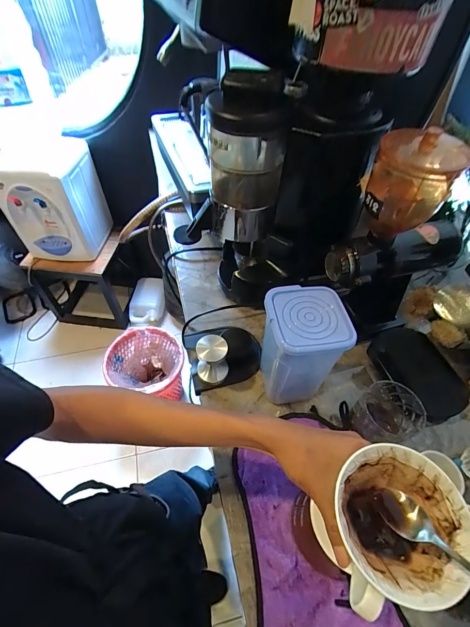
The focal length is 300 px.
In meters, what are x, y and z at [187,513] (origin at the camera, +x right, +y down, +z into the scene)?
(-0.088, 0.370, 0.548)

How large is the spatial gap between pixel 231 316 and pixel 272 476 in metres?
0.317

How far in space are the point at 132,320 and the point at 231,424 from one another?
5.006ft

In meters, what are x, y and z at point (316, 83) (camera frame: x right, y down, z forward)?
(0.118, -0.334, 0.456)

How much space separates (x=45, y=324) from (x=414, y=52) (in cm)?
194.3

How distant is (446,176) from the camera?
14.33 inches

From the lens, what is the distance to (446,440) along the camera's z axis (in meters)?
0.501

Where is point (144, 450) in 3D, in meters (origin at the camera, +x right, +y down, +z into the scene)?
(-0.410, 0.617, 1.337)

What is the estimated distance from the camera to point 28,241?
1.306 m

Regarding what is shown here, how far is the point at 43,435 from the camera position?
33.5cm

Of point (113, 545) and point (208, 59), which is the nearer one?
point (113, 545)

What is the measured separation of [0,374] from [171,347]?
3.626 feet

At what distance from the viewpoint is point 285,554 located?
392 millimetres

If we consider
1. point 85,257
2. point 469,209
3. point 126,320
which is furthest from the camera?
point 126,320

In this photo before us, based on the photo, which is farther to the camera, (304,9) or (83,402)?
(304,9)

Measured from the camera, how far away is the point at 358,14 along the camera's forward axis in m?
0.326

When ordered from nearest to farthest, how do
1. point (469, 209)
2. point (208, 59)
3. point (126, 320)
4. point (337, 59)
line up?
point (337, 59)
point (208, 59)
point (469, 209)
point (126, 320)

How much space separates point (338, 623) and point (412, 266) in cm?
50.6

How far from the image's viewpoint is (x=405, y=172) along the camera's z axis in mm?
369

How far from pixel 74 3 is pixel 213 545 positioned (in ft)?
9.656

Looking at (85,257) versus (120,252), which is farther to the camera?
(120,252)

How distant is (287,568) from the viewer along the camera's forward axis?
38.0cm

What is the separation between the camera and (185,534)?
50.1 centimetres
